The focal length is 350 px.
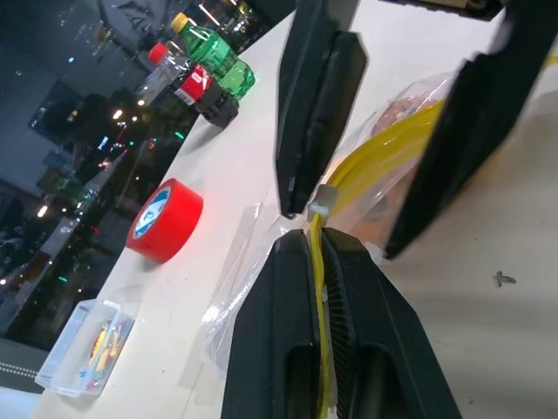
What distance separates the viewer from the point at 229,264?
1.078 ft

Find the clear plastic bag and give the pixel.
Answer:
(410, 131)

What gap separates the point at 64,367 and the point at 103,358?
10.9 cm

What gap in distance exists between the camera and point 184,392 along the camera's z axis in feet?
0.888

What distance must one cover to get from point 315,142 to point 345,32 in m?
0.030

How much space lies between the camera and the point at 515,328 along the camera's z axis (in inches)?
5.33

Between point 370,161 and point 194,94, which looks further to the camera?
point 194,94

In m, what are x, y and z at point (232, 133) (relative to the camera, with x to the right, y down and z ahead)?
(-0.074, -0.130, 0.535)

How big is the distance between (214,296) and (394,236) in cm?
24.2

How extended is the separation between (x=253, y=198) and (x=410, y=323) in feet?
1.015

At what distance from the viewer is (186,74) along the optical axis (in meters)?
0.519

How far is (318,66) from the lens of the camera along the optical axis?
8.7 centimetres

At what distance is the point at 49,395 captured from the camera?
0.483 m

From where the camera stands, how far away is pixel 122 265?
1.882 feet

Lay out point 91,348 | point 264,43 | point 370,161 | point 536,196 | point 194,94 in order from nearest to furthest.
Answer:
point 370,161
point 536,196
point 91,348
point 194,94
point 264,43

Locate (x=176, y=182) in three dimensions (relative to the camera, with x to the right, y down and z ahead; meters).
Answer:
(-0.137, -0.047, 0.455)

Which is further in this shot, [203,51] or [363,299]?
[203,51]

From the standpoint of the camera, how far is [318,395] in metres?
0.065
